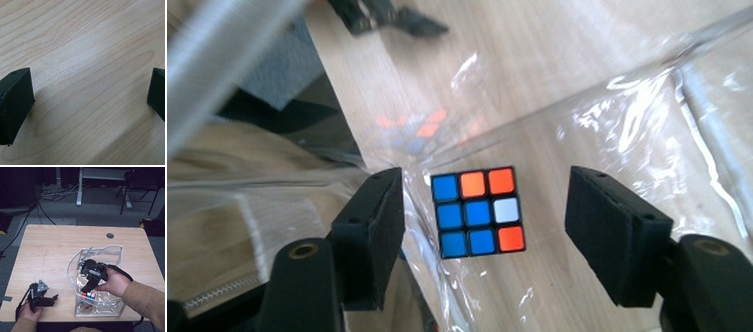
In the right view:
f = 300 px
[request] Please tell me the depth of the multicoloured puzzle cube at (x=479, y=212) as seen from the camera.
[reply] Roughly 193 millimeters from the viewpoint.
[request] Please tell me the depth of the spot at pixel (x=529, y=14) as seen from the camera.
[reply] Roughly 241 millimeters from the viewpoint.
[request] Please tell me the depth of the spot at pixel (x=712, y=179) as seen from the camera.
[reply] Roughly 228 millimeters from the viewpoint.
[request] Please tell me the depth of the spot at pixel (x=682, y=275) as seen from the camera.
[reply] Roughly 61 millimeters from the viewpoint.
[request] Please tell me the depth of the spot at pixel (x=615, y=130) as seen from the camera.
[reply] Roughly 236 millimeters from the viewpoint.
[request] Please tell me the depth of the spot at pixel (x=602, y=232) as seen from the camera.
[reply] Roughly 83 millimeters from the viewpoint.
